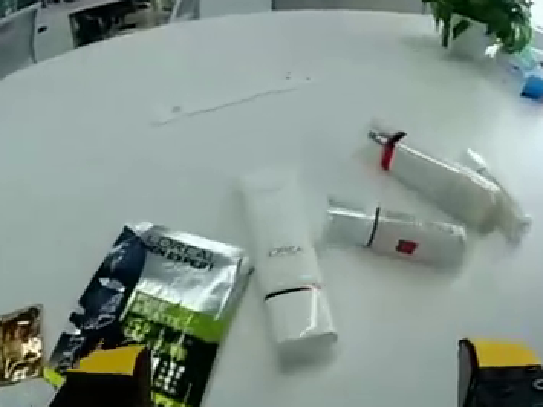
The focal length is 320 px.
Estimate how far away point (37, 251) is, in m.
0.219
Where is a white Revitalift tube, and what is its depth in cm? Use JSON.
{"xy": [291, 282], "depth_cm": 20.3}
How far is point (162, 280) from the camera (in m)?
0.218
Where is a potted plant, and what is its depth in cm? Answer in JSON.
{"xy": [477, 6], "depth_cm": 65.5}
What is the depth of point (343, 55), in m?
0.640
